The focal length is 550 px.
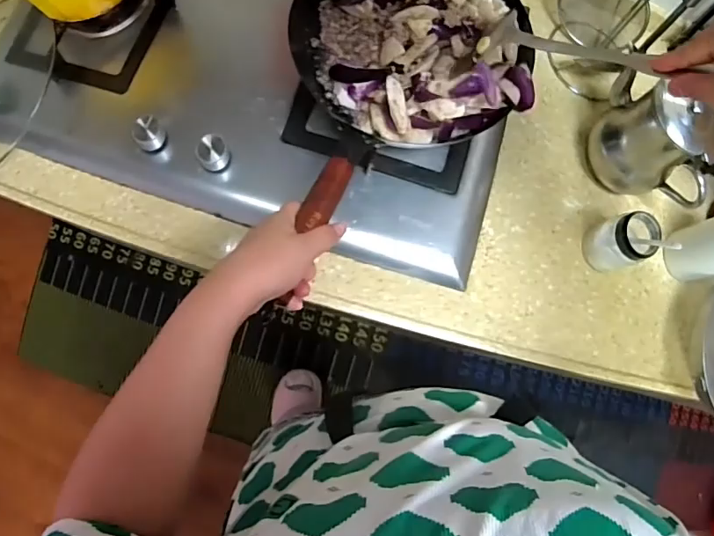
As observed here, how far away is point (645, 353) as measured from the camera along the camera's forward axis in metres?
0.676

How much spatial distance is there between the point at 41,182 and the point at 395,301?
1.634 ft

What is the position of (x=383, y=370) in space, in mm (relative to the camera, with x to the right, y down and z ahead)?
(70, 283, 1478)

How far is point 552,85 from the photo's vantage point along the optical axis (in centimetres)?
72.2

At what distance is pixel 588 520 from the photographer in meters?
0.253

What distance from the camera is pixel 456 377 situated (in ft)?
4.922

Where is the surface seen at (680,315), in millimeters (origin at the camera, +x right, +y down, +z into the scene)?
(463, 77, 683)

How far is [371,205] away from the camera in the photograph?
2.168 ft

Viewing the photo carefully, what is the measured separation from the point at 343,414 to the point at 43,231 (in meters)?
1.364

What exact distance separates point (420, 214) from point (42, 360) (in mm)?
1241

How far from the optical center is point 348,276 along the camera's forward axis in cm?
65.9

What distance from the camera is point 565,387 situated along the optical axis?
149.5 centimetres

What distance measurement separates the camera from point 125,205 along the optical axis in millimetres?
642

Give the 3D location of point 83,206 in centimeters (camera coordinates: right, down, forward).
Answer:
(-35.6, -7.3, 63.9)

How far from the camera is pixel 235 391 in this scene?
1.429 m

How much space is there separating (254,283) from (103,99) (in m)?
0.443

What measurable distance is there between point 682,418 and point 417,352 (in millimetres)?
926
